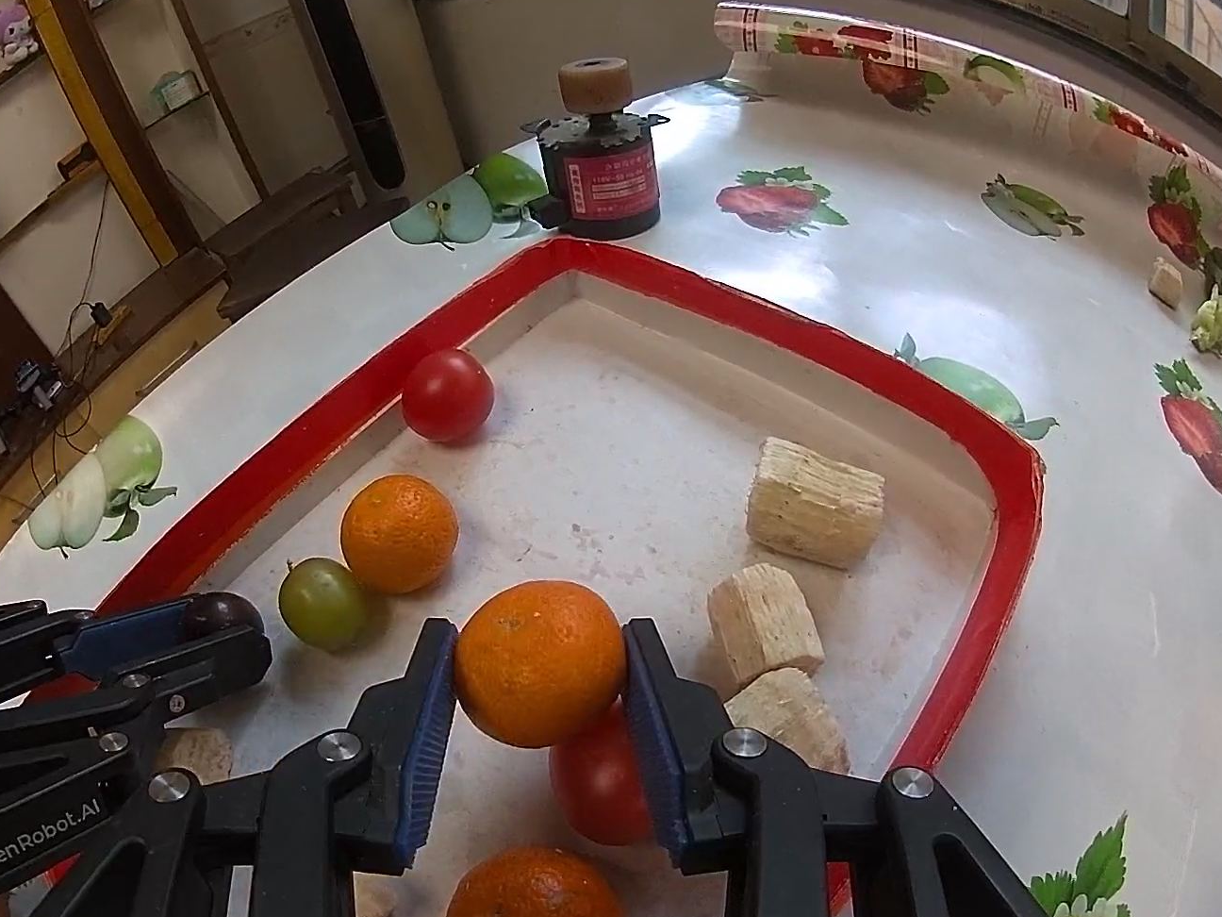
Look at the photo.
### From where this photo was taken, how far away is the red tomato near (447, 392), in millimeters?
About 192 mm.

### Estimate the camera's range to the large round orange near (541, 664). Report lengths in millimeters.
About 99 mm.

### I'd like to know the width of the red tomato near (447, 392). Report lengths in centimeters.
About 3.2 cm.

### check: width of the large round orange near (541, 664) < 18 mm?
No.

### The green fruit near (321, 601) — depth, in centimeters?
About 15.5 cm.

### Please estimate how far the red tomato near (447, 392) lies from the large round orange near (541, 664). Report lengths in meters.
About 0.116 m.

